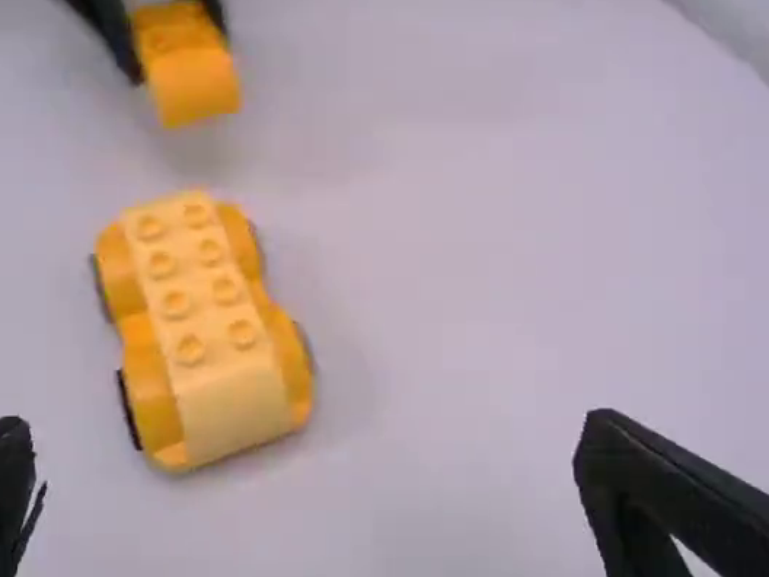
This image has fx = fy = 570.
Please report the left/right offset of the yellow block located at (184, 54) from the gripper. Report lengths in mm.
46 mm to the left
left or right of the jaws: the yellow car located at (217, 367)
left
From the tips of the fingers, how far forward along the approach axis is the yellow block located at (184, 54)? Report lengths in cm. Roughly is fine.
15 cm
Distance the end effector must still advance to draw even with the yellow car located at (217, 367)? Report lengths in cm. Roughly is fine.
6 cm
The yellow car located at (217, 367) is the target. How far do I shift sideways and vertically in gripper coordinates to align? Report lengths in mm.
27 mm to the left, 35 mm down
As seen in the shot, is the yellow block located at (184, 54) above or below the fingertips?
above
